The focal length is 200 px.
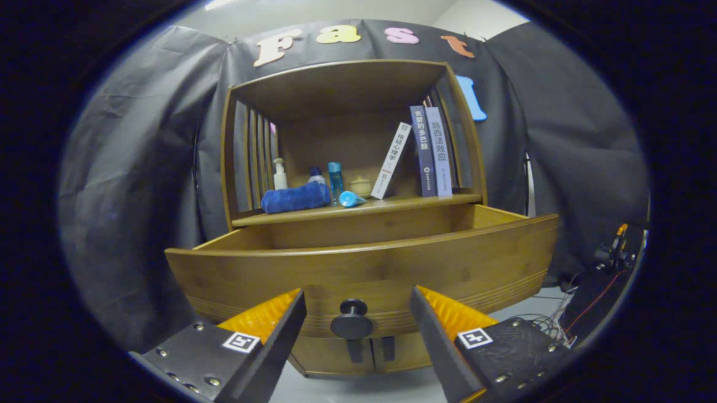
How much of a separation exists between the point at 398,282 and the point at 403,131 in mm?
484

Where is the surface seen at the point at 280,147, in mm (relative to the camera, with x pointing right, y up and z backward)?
(-288, 233, -694)

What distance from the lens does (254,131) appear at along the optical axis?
0.513 metres

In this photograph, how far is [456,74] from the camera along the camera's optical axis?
2.430 feet

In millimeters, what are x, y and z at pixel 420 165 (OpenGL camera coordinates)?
(152, 105, -478)

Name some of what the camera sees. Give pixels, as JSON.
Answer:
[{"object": "black knob", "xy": [352, 321]}]

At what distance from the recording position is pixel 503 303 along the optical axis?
156 mm

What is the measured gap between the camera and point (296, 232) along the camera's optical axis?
1.479 feet

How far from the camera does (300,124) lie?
2.274 feet

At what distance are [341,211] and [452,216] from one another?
267 millimetres

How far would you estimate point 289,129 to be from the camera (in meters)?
0.693

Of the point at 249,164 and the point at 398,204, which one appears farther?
the point at 249,164

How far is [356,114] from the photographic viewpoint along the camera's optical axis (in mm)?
697

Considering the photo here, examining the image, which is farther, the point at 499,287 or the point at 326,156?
the point at 326,156

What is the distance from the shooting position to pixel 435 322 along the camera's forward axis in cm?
8.5

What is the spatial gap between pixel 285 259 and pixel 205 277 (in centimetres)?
11.6

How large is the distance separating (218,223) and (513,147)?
140.1cm

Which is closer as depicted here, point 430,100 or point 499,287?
point 499,287
